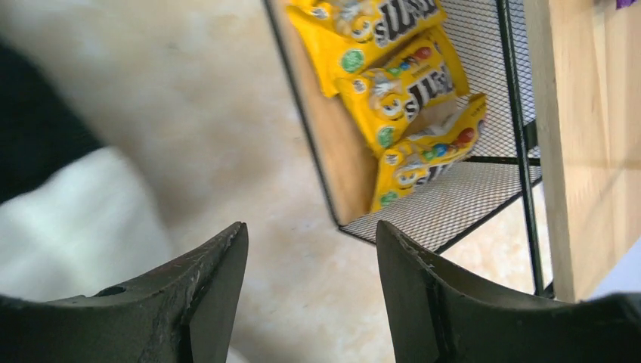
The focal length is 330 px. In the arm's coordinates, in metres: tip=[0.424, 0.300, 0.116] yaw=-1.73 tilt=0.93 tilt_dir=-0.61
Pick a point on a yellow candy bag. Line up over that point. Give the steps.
Yellow candy bag: at (425, 153)
Where the gripper would land: (245, 205)
Gap right in the image ≈ 0.114 m
Gap up in the image ≈ 0.038 m
Image right, in the arm's axes = (cos(yaw), sin(yaw)) = (cos(-1.73), sin(-1.73)) = (-0.159, -0.987)
Image up, in the arm's axes = (-sin(yaw), cos(yaw)) = (0.987, -0.159)
Move = gap right × image right + gap up × image up = 0.114 × (-0.159, -0.987) + 0.038 × (0.987, -0.159) = (0.019, -0.119) m
New position = tip + move = (0.424, 0.300) + (0.019, -0.119) = (0.443, 0.181) m
Distance to move = √(0.019² + (-0.119)²) = 0.121 m
Lined up before the move (within 0.02 m)? 0.121 ≥ 0.02, so no
